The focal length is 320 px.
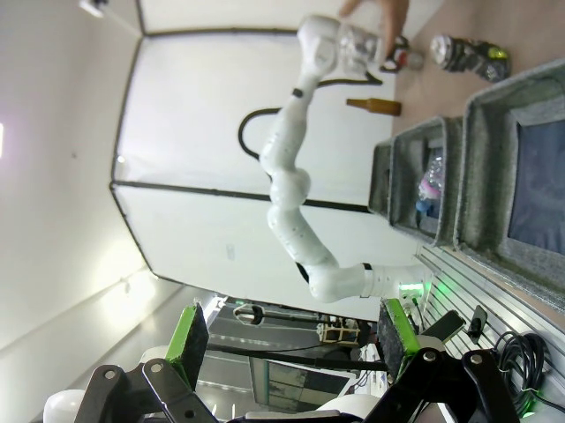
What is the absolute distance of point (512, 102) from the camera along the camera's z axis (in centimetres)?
33.8

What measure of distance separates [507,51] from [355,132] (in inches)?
42.74

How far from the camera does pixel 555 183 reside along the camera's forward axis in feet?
0.92

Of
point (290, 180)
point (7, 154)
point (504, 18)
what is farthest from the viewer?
point (7, 154)

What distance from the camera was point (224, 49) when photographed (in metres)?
1.51

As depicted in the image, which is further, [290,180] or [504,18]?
[290,180]

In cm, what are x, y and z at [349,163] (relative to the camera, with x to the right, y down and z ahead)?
(30.9, -25.6, 147.5)

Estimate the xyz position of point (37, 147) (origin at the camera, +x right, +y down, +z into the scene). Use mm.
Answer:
(-1296, -374, 1330)

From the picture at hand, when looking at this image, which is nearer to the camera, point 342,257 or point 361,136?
point 361,136

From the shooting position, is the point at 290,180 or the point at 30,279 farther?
the point at 30,279

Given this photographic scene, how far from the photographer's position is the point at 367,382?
103.7cm

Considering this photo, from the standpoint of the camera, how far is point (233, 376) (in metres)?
3.34

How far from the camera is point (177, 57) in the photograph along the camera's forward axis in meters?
1.53

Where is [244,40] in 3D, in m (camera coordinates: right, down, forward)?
(-0.199, -0.935, 1.512)

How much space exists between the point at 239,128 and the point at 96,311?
1640 mm

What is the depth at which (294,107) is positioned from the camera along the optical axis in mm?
849

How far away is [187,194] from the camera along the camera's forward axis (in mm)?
1612

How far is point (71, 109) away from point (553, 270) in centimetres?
208.7

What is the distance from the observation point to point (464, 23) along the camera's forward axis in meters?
0.51

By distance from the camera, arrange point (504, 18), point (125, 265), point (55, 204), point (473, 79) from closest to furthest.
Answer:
point (504, 18) < point (473, 79) < point (55, 204) < point (125, 265)

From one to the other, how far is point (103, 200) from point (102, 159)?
0.931 feet

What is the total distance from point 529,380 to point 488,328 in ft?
0.70

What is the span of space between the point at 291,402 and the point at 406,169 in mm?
1008
